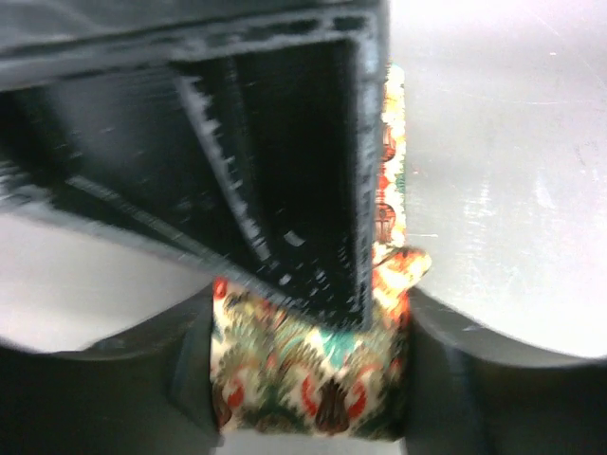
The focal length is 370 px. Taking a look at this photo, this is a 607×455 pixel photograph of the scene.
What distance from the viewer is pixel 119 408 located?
5.6 cm

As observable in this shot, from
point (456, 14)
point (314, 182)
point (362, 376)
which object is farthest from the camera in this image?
point (456, 14)

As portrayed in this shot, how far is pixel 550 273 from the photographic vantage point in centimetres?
15.1

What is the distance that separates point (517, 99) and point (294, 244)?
0.140 m

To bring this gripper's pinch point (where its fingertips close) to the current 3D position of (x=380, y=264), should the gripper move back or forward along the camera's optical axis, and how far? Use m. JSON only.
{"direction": "back", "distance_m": 0.040}

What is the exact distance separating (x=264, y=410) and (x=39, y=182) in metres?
0.072

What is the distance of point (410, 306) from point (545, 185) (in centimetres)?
9.9

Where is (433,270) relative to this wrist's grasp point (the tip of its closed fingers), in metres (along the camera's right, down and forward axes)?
(0.051, -0.002, 0.003)

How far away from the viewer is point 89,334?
152 millimetres

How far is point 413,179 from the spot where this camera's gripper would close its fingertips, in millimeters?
60

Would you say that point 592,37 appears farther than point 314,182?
Yes

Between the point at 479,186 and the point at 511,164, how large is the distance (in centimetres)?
1.7

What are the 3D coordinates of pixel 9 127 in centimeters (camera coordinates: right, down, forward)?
(-4.5, -1.5, 5.5)

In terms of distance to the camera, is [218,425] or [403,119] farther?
[403,119]

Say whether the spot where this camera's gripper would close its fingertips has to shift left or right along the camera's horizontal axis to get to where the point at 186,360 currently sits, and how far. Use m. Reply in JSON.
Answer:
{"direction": "left", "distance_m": 0.028}

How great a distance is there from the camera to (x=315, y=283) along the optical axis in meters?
0.086

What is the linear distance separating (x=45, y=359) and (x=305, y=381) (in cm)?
6.3

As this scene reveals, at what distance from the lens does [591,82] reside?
162 millimetres

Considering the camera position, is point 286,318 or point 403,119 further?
point 403,119

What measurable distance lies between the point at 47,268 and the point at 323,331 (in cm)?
13.1

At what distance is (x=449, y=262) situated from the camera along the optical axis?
0.501ft

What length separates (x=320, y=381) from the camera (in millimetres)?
92

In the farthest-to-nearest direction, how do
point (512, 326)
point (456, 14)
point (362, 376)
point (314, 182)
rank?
point (456, 14) → point (512, 326) → point (362, 376) → point (314, 182)

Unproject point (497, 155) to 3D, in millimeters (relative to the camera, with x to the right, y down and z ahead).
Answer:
(82, -31, 159)

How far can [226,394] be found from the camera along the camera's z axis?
9.7 cm

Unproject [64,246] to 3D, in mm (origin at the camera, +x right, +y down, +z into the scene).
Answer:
(-104, 8, 157)

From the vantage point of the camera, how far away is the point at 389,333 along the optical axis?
98mm
